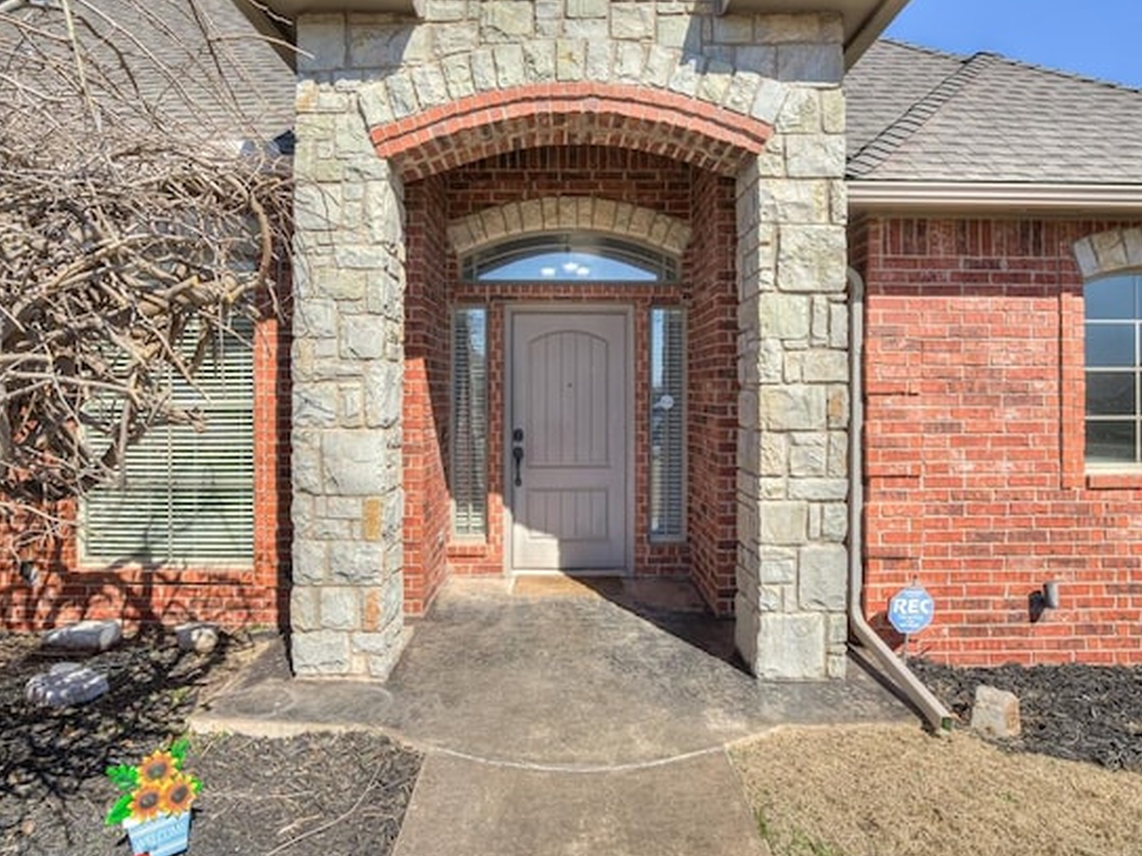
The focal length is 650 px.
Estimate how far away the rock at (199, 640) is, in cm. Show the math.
Opposite edges: (174, 637), (219, 637)
Physical size ≈ 31.0 cm
Size in pixels = 219 - 174 = 45 px
Distance = focal length · physical size / size in pixels = 650 · 31.0 / 45 = 447.8 cm
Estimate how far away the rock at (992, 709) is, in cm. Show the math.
Opposite edges: (994, 686), (994, 739)
Physical size ≈ 28.8 cm
Size in pixels = 739 - 686 = 53 px
Distance = focal length · physical size / size in pixels = 650 · 28.8 / 53 = 353.2 cm
